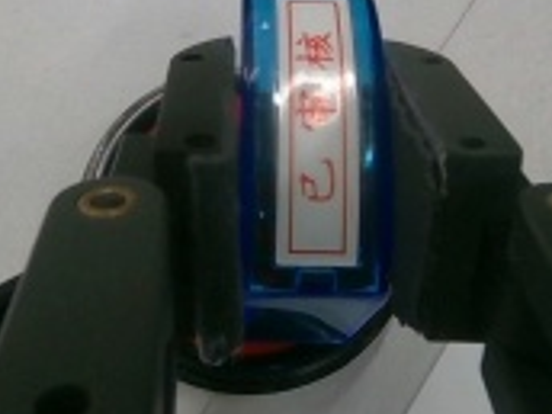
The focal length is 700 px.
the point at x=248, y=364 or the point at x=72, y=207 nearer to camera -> The point at x=72, y=207.
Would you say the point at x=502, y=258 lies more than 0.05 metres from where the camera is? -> Yes.
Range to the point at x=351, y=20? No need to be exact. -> 0.11 metres.
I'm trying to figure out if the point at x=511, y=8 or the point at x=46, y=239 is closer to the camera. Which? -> The point at x=46, y=239.
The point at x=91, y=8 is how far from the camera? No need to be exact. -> 0.16 metres.
